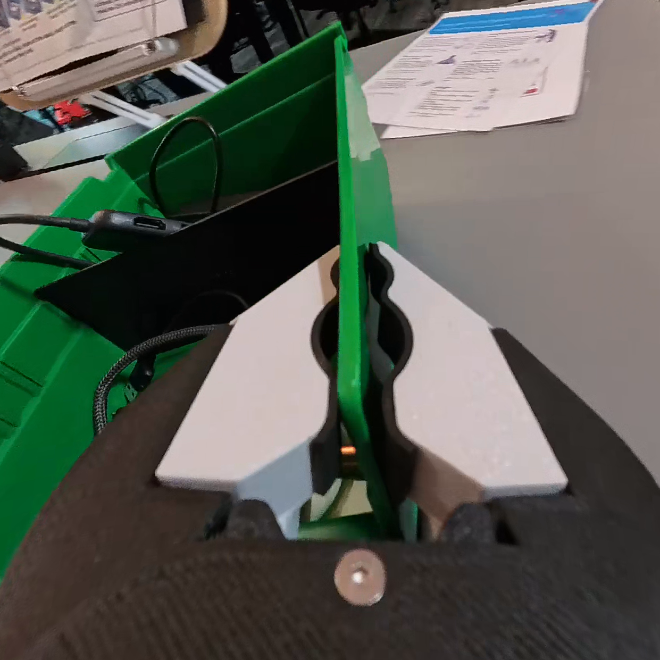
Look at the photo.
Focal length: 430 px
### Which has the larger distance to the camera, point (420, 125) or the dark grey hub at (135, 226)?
I think point (420, 125).

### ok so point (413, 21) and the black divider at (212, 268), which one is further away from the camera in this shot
That would be point (413, 21).

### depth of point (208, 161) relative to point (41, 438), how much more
Approximately 3.8 in.

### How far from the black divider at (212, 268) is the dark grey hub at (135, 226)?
Looks like 1.8 in.

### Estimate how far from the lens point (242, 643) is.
The depth is 2.0 in.

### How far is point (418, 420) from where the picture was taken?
The depth is 2.9 in.

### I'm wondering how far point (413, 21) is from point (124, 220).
I'd say 127.7 in.

